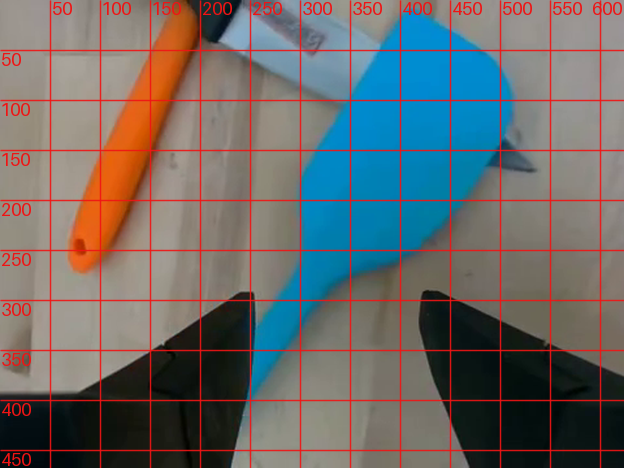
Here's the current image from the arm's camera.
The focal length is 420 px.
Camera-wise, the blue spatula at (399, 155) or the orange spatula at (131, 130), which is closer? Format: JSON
{"answer": "blue spatula"}
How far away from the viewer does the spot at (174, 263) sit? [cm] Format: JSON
{"answer_cm": 14.4}
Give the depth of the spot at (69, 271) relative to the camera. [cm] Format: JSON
{"answer_cm": 16.0}
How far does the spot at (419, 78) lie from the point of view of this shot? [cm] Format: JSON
{"answer_cm": 10.5}
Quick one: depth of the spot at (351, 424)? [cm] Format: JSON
{"answer_cm": 12.7}
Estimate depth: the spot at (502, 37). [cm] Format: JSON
{"answer_cm": 10.8}
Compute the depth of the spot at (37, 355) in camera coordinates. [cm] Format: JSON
{"answer_cm": 16.9}
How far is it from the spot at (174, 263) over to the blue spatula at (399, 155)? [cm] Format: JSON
{"answer_cm": 8.4}
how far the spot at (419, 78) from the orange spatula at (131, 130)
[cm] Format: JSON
{"answer_cm": 8.9}
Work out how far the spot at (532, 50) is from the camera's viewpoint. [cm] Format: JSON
{"answer_cm": 10.6}
